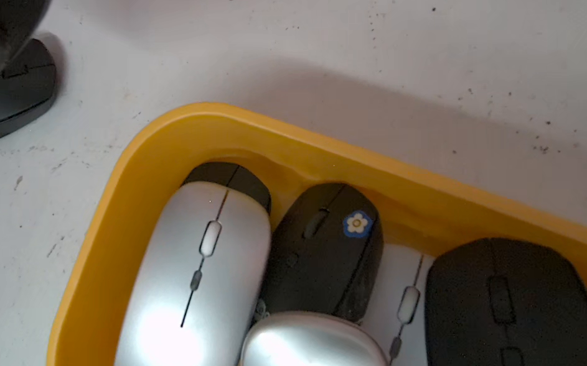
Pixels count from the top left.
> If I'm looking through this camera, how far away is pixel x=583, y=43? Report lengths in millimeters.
229 mm
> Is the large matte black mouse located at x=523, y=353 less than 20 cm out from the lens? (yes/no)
yes
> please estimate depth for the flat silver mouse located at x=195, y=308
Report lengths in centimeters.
18.6 cm
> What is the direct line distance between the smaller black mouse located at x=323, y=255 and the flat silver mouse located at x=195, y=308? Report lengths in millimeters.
62 mm
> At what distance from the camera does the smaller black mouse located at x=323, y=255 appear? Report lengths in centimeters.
19.2 cm
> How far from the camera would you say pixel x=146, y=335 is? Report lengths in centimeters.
18.7 cm
